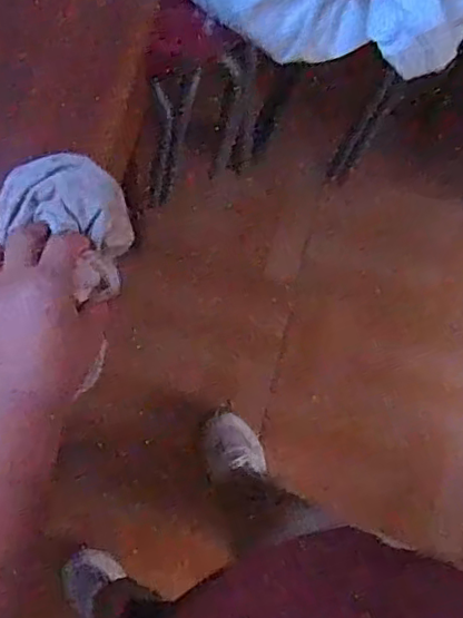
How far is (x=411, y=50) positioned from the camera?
65.5cm

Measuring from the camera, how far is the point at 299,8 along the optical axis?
72.4 cm

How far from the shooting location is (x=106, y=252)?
0.473m

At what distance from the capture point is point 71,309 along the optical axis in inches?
16.78

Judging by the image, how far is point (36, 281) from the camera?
1.339 feet

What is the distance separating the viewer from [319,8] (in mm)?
725

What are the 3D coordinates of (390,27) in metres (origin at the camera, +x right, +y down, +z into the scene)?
(0.150, -0.270, 0.648)

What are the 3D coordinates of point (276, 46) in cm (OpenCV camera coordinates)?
(5.0, -29.5, 74.8)

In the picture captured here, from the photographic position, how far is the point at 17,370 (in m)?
0.391

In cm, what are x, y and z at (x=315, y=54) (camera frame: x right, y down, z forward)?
(9.3, -28.7, 75.4)

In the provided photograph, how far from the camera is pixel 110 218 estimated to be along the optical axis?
1.534 ft

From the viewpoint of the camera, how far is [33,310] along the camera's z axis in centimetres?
40.0
